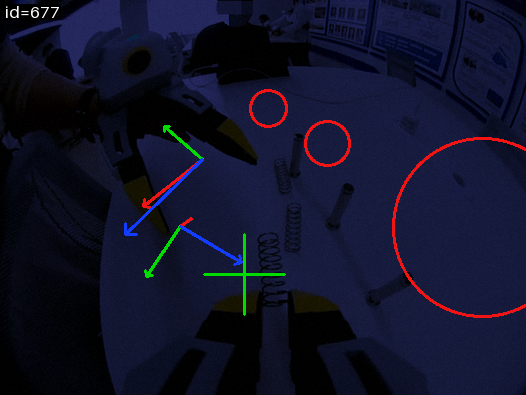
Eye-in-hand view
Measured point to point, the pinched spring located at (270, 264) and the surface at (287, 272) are 0.7 inches apart.
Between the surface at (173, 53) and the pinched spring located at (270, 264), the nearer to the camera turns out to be the pinched spring located at (270, 264).
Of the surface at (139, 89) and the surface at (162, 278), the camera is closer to the surface at (139, 89).
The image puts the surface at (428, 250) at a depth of 6.9 inches.
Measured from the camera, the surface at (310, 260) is 7.1 inches away.
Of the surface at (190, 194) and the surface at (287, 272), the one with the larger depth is the surface at (190, 194).
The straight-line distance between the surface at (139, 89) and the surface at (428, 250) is 13.9 inches.
